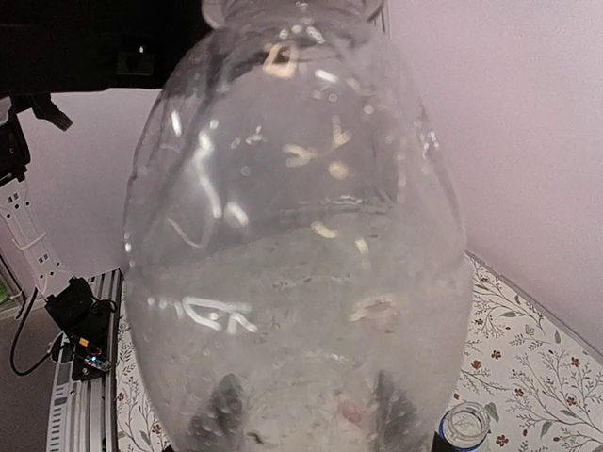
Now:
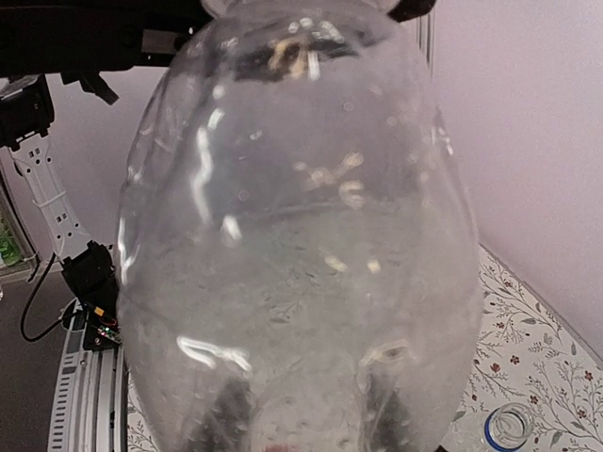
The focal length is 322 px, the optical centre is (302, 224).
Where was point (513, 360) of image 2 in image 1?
[494, 355]
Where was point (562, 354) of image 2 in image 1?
[545, 344]
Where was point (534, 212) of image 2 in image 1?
[503, 205]
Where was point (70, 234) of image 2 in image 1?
[52, 273]
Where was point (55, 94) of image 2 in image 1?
[28, 134]
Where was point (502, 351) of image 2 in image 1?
[482, 347]
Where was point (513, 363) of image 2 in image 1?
[495, 358]
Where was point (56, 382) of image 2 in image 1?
[48, 414]
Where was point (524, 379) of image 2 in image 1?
[507, 373]
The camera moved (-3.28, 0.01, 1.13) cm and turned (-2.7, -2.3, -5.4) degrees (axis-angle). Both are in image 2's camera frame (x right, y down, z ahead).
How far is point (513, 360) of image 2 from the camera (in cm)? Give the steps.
In image 1: (494, 355)
Lens distortion: too large to triangulate
Depth by eye ≈ 38.8 cm
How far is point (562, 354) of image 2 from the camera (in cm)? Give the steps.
In image 1: (545, 344)
Lens distortion: too large to triangulate
Depth by eye ≈ 37.3 cm
